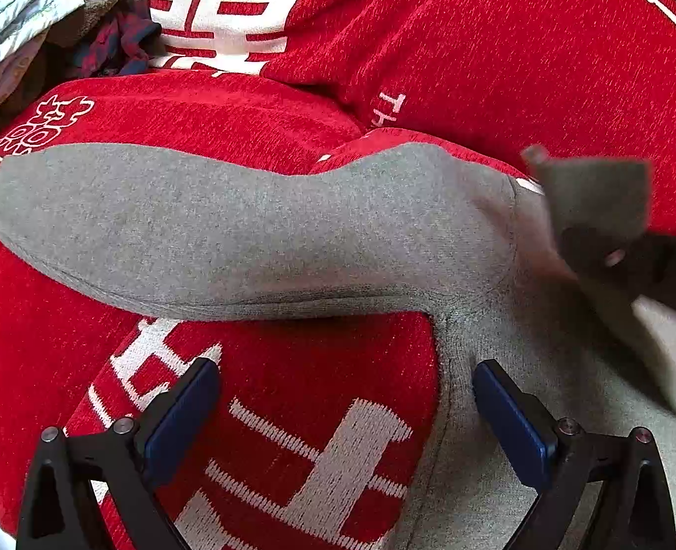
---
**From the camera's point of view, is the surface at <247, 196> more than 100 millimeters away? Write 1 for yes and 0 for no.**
1

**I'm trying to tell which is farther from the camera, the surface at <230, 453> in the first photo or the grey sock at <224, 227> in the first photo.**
the grey sock at <224, 227> in the first photo

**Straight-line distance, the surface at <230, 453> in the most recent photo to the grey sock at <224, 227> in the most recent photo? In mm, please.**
117 millimeters

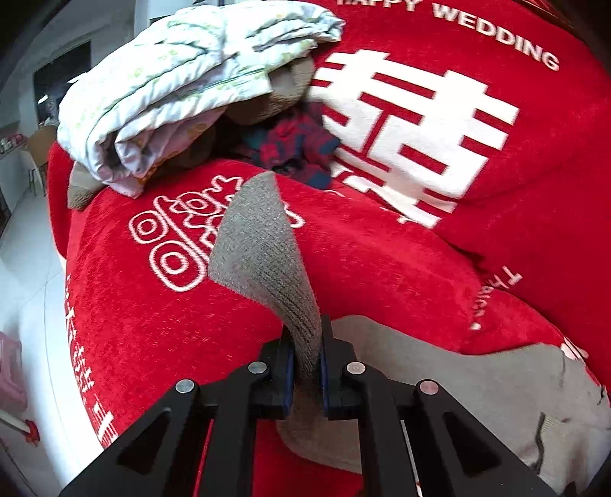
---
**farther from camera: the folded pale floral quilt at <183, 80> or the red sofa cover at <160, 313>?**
the folded pale floral quilt

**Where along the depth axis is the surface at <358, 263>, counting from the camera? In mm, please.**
235 millimeters

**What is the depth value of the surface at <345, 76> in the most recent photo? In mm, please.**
327 millimeters

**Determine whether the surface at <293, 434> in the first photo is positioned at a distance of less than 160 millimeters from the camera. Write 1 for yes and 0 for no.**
1

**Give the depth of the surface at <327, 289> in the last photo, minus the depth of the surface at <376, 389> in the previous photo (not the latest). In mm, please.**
99 millimeters

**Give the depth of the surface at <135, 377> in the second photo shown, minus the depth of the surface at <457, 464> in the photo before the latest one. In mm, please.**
39 millimeters

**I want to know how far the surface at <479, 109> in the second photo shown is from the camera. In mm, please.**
219 millimeters

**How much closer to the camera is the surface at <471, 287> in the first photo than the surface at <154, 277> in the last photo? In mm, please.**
51 millimeters

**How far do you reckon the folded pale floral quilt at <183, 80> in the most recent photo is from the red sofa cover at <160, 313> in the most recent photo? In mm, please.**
270 millimeters

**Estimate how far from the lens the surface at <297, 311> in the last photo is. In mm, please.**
97 millimeters

